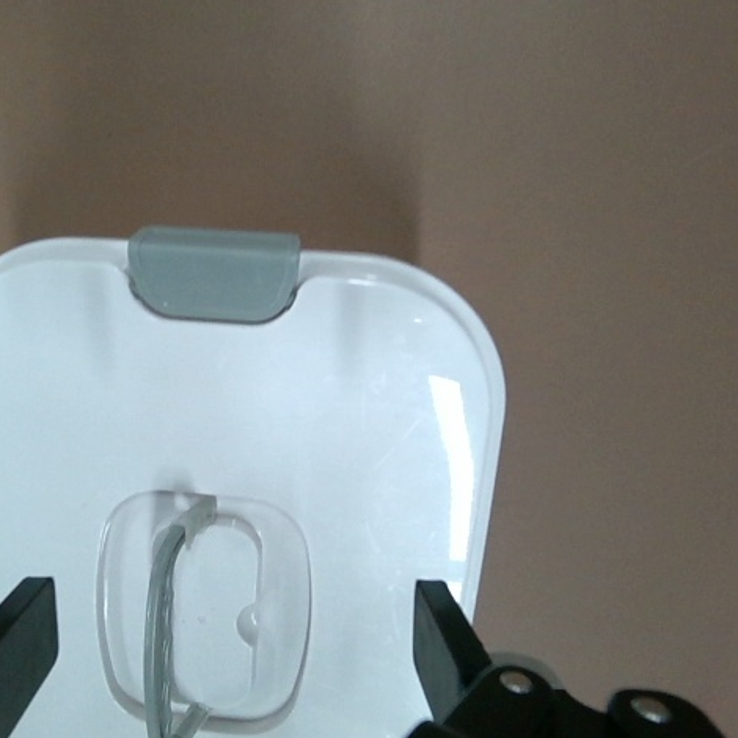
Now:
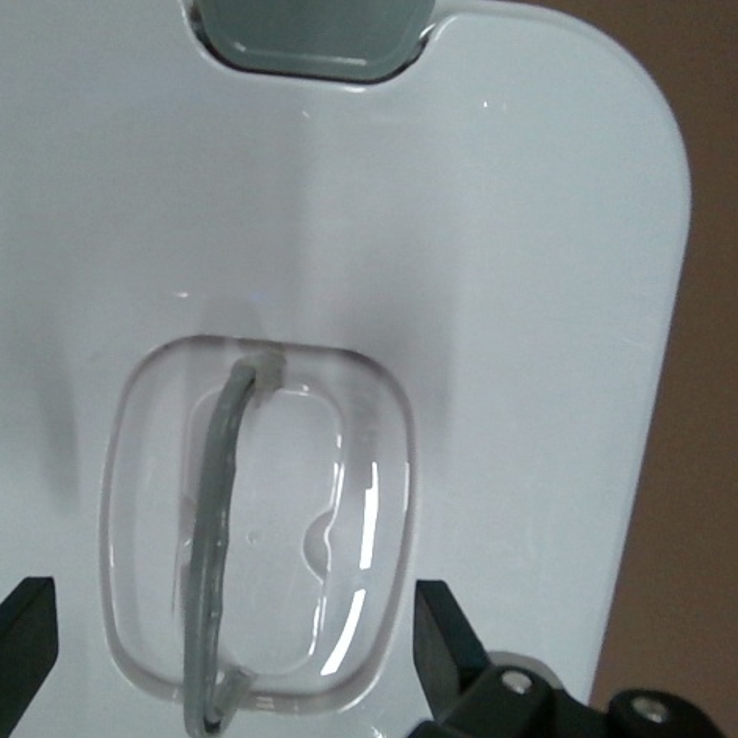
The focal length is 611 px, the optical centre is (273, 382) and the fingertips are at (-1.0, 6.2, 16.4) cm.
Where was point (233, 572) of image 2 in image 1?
[189, 642]
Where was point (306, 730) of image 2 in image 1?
out of view
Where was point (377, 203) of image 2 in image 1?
[269, 403]
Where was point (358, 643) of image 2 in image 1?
[281, 688]
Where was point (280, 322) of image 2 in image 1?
[207, 482]
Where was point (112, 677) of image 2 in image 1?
[111, 705]
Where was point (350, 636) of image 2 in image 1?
[275, 684]
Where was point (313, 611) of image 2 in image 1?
[247, 667]
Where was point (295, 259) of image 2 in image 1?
[215, 441]
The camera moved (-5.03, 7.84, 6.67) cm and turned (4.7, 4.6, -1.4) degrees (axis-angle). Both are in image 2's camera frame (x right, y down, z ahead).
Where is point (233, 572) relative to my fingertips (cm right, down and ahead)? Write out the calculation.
Match in image 1: (189, 642)
Lens distortion: small
Corrected for the turn = (189, 642) rotated by (-4.7, -4.6, 1.4) degrees = (127, 705)
Disparity in y = 705 - 572 = 133 px
Pixels from centre = 705 - 382 = 323 px
Depth = (focal length * move down - pixels from centre * move ahead) / disparity = (611 * 7.84 - 323 * 6.67) / 133 = (4790.24 - 2154.41) / 133 = 2635.83 / 133 = 19.8 cm
Right of the camera = (x - centre x) * depth / focal length = (233 - 273) * 19.8 / 611 = -1.3 cm
Down from the camera = (y - centre y) * depth / focal length = (572 - 382) * 19.8 / 611 = 6.2 cm
Offset = (right, down, depth) - fingertips = (-1.3, 6.2, 19.8) - (-1.0, 6.2, 16.4) = (-0.3, 0.0, 3.4) cm
Between the fingers? no
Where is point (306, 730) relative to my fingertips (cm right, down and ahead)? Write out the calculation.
Match in image 1: out of view, so can't triangulate
Estimated depth ≈ 20.7 cm
Right of the camera ≈ 1.1 cm
Down from the camera ≈ 12.0 cm
Offset = (right, down, depth) - fingertips = (1.1, 12.0, 20.7) - (-1.0, 6.2, 16.4) = (2.1, 5.8, 4.3) cm
Between the fingers? no
